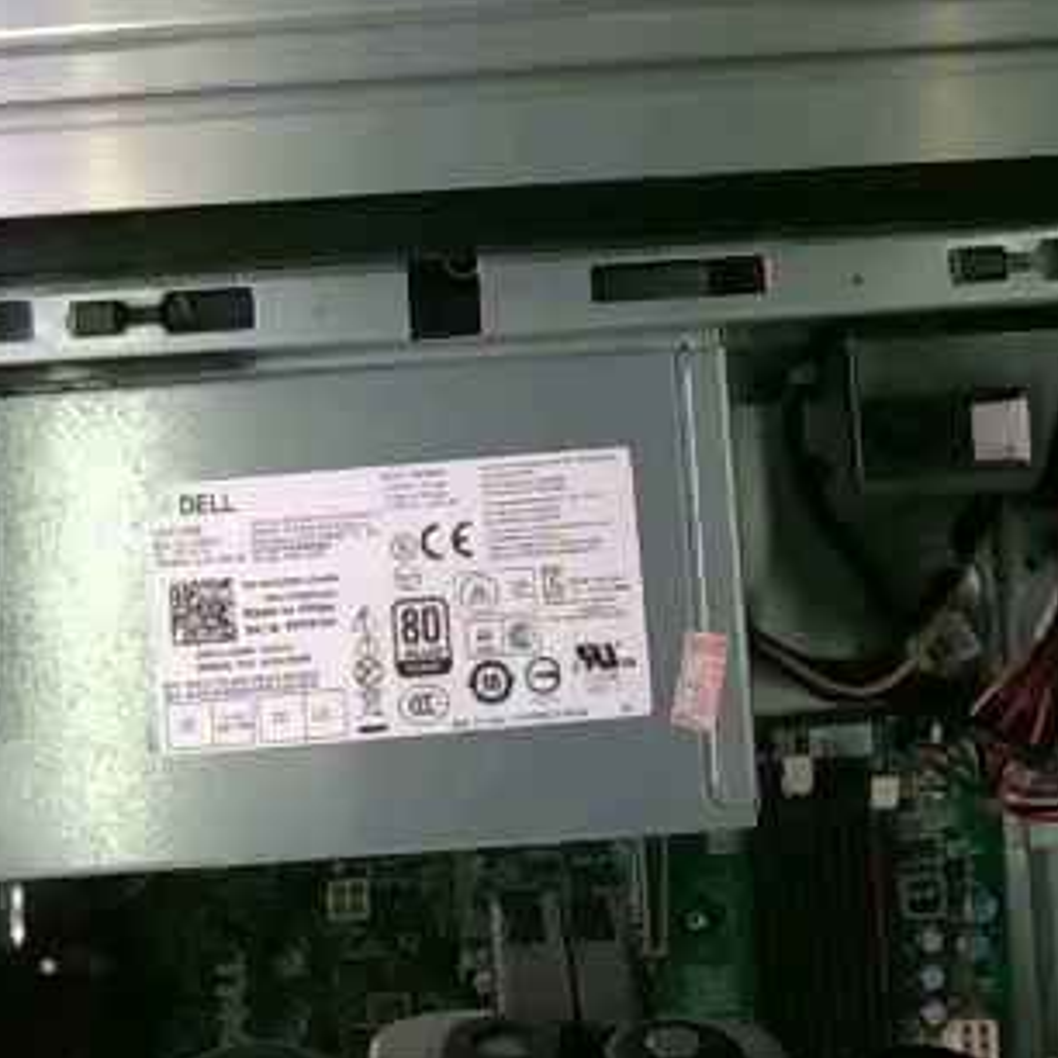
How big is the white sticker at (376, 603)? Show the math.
Actual span ≈ 7.7 cm
Endpoints: (154, 621), (640, 582)
Span in pixels = √((640 - 154)² + (621 - 582)²) = 488 px
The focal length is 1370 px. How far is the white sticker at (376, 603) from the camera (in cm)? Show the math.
Depth = focal length · actual span / span in pixels = 1370 · 7.7 / 488 = 21.6 cm
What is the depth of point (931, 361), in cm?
22.2
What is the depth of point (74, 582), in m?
0.214
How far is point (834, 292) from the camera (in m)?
0.210
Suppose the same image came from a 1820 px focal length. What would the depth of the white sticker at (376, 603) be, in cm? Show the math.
Depth = focal length · actual span / span in pixels = 1820 · 7.7 / 488 = 28.7 cm
